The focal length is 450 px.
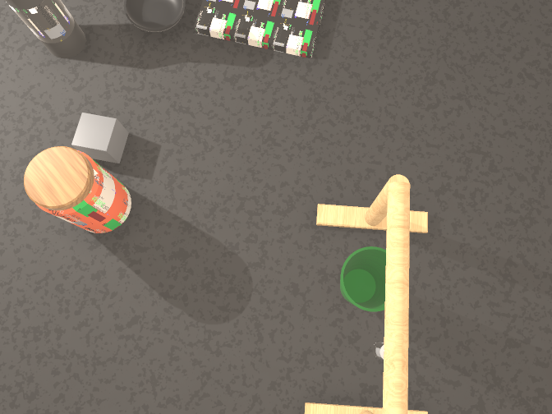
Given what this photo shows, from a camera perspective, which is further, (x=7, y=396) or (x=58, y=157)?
(x=7, y=396)

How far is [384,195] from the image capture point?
0.511 meters

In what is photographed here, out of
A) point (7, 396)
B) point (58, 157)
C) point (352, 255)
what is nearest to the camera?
point (352, 255)

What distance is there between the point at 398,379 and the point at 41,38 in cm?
67.1

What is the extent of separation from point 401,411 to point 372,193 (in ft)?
1.060

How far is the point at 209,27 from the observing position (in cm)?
72.1

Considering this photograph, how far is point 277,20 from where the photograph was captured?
0.721 m

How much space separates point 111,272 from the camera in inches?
25.48

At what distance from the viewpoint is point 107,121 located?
0.650 m

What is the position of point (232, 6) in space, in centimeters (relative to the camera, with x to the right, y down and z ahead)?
(-6.8, -32.1, 73.0)

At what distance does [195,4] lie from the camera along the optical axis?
0.753 m

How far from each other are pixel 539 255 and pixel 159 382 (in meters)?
0.557

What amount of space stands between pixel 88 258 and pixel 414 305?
46.2 cm

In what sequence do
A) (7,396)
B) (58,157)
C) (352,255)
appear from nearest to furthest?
(352,255), (58,157), (7,396)

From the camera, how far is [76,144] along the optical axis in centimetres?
64.2

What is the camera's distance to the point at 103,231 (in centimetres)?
64.7

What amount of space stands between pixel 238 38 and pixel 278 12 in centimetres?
7.7

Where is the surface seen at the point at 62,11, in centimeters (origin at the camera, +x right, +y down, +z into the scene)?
(-30.4, -27.9, 66.7)

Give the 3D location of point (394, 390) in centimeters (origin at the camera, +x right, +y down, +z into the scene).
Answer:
(11.4, 17.5, 42.7)

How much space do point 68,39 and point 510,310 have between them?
29.81 inches

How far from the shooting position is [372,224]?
632 mm
